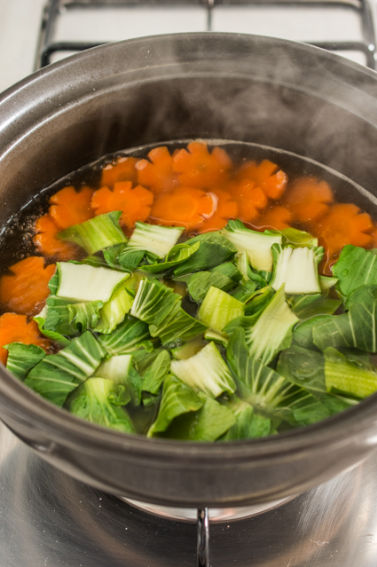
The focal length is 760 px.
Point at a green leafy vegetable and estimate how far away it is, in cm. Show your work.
Position in the image: (270, 388)
Opposite edges: (226, 351), (314, 422)
Span in pixels = sqrt((314 - 226)^2 + (422 - 351)^2) = 113 px
Physical span ≈ 5.6 cm
Depth = focal length * physical span / span in pixels = 760 * 5.6 / 113 = 37.7 cm
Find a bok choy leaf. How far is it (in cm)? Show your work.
Position in the image: (66, 368)
Opposite edges: (36, 391), (98, 342)
Span in pixels = sqrt((98 - 36)^2 + (391 - 342)^2) = 79 px
Physical span ≈ 4.1 cm
Depth = focal length * physical span / span in pixels = 760 * 4.1 / 79 = 39.4 cm
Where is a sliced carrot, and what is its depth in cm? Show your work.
Position in the image: (341, 231)
Opposite edges: (322, 266), (362, 212)
Span in pixels = sqrt((362 - 322)^2 + (266 - 212)^2) = 67 px
Physical span ≈ 4.2 cm
Depth = focal length * physical span / span in pixels = 760 * 4.2 / 67 = 47.6 cm
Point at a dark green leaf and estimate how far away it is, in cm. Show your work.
Position in the image: (202, 422)
Opposite edges: (164, 436), (231, 413)
Span in pixels = sqrt((231 - 164)^2 + (436 - 413)^2) = 71 px
Physical span ≈ 3.4 cm
Depth = focal length * physical span / span in pixels = 760 * 3.4 / 71 = 36.4 cm
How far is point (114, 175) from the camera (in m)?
0.506
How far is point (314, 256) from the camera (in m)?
0.446
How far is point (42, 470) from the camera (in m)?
0.412
